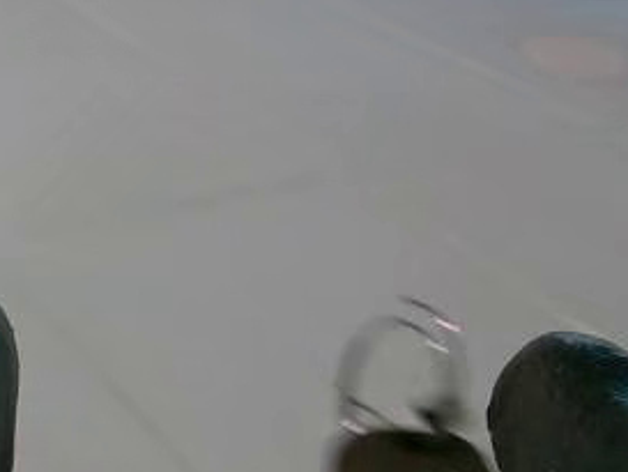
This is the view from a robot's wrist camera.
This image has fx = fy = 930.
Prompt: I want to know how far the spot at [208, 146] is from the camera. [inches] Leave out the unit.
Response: 13.1

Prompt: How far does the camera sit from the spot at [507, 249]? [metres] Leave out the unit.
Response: 0.305

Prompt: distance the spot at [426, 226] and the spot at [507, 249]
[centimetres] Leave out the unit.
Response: 2.6

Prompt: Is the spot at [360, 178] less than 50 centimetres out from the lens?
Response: Yes

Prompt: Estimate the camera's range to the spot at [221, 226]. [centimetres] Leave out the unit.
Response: 28.9

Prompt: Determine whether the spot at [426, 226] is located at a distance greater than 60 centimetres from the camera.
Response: No

